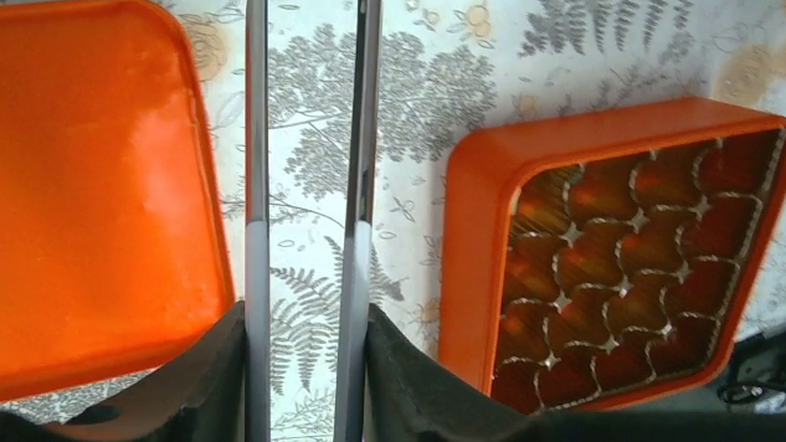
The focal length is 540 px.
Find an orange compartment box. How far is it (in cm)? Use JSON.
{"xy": [614, 206], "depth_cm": 30.1}
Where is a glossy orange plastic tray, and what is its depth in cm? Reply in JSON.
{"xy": [8, 262], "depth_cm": 26.0}
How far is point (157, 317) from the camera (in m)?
0.296
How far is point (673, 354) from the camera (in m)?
0.363
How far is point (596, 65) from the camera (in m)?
0.300
